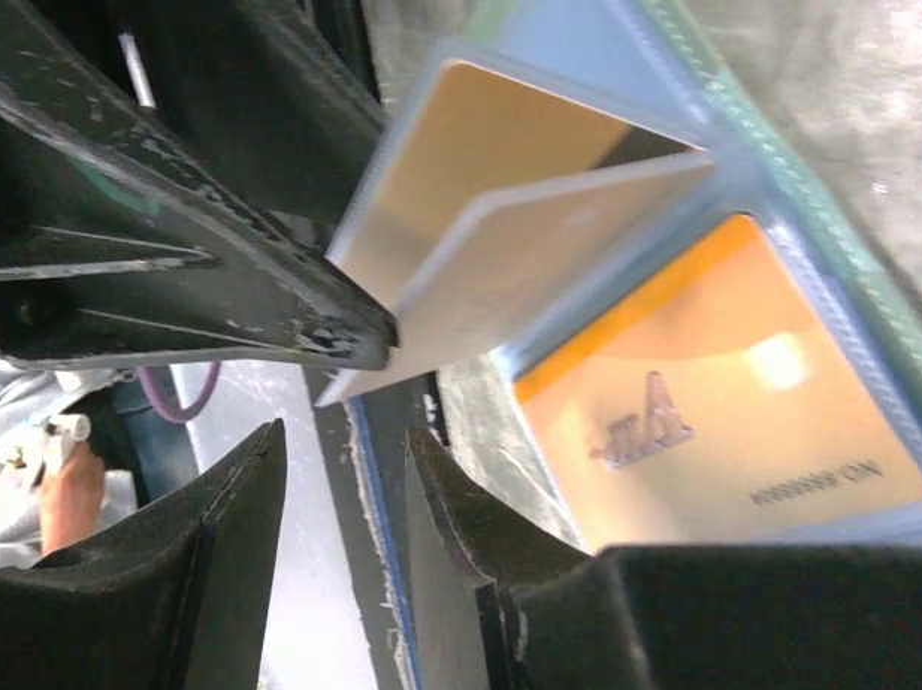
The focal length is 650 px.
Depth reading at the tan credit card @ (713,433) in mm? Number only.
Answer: 130
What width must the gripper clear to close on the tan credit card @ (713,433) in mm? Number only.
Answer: 54
